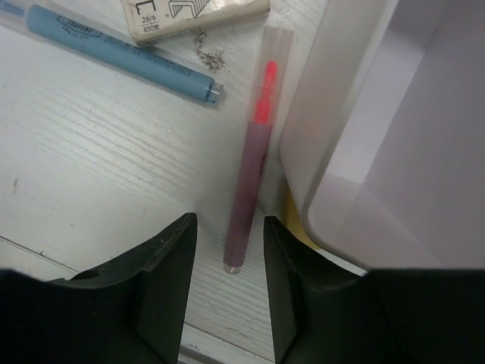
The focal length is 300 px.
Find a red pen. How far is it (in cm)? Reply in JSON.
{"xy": [276, 38], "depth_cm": 12.4}
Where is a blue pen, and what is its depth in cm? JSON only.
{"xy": [41, 20], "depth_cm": 11.5}
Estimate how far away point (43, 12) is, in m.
0.115
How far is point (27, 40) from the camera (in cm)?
12.4
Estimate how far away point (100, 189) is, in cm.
14.8
